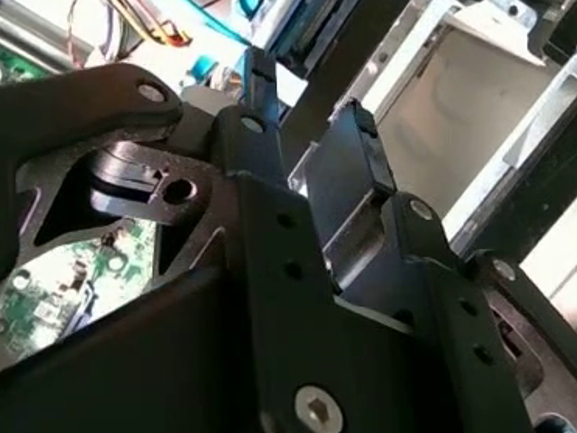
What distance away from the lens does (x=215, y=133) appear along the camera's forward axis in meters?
0.12

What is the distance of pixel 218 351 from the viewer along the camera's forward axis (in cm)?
7.6

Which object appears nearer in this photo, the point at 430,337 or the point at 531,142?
the point at 430,337

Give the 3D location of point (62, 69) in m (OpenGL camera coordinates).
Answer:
(-0.122, 0.080, -0.323)

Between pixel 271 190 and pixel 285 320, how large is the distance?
2.6 centimetres

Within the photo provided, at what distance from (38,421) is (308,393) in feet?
0.09

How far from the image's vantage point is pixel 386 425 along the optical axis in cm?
7.9

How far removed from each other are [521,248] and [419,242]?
93 millimetres

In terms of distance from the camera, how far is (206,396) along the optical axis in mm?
71

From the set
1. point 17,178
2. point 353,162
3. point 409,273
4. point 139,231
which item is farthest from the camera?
point 139,231

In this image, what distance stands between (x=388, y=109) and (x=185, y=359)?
0.971 ft

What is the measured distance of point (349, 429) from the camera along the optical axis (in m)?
0.07

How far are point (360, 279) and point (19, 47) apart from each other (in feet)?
0.88

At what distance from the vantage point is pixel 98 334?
71mm

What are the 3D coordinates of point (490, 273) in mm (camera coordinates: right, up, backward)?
(38, -11, -121)

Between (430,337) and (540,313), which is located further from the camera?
(540,313)

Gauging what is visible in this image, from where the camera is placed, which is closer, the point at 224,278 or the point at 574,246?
the point at 224,278

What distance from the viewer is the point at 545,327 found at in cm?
11.3

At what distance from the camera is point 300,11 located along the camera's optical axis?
183mm

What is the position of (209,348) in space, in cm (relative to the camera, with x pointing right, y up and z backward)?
(-1.0, -1.6, -7.6)

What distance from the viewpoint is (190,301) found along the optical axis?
8.1cm

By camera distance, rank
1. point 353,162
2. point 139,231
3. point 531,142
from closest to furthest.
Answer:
1. point 353,162
2. point 531,142
3. point 139,231
